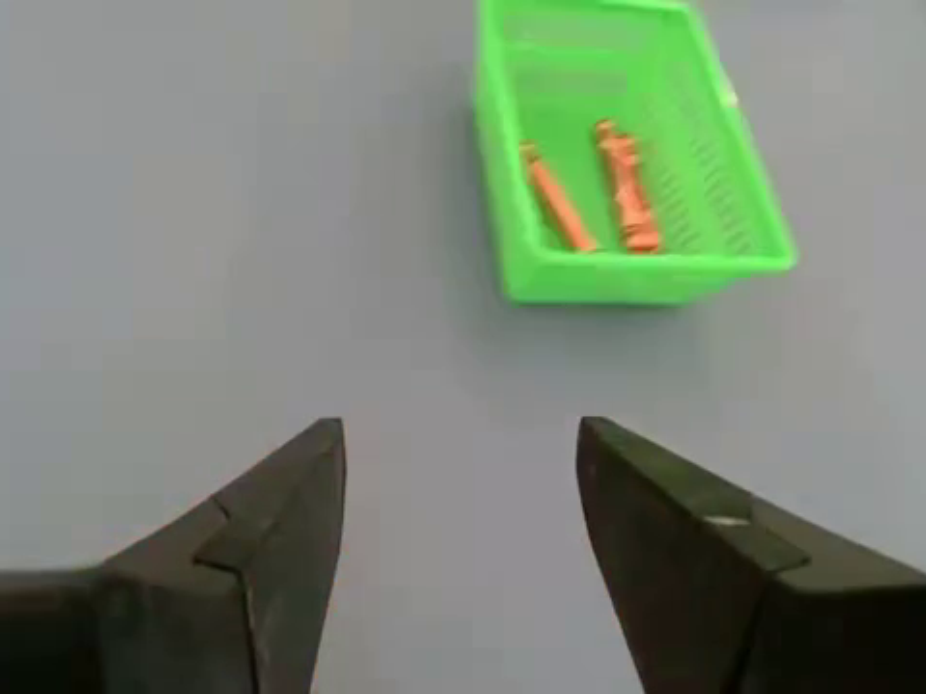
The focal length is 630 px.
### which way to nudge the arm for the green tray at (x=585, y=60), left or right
Right

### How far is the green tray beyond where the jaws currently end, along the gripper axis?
25.5 centimetres

